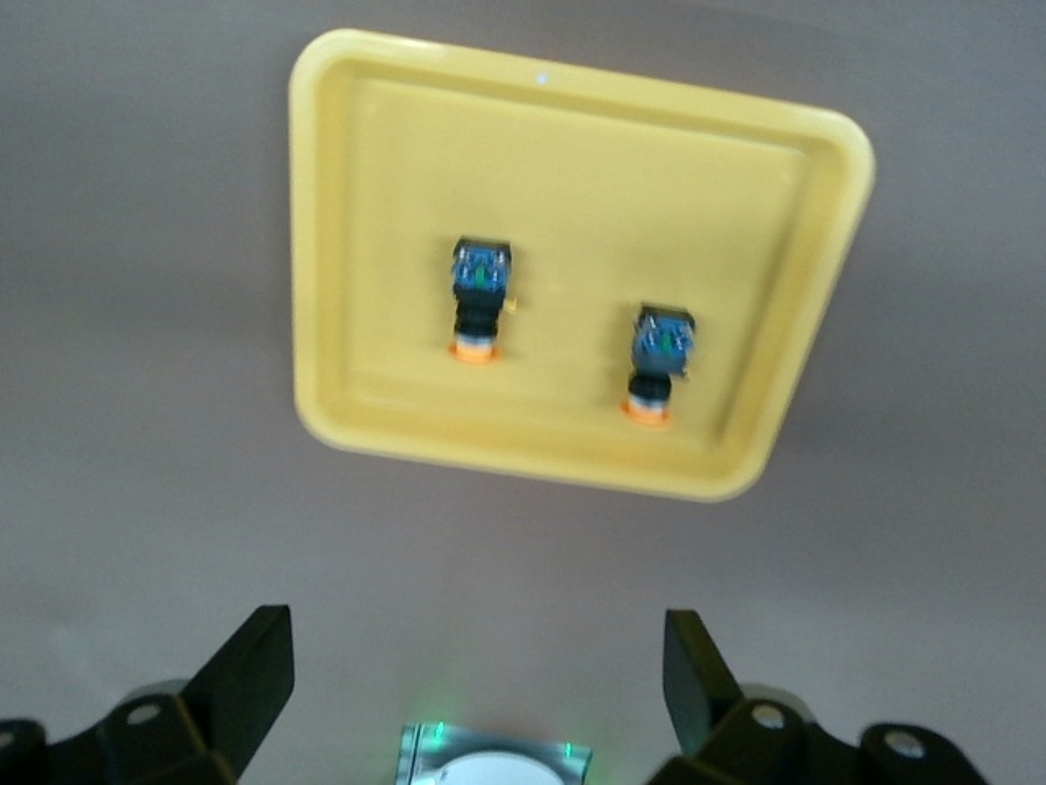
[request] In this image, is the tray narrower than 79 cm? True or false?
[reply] True
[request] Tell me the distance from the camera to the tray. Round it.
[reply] 40 cm
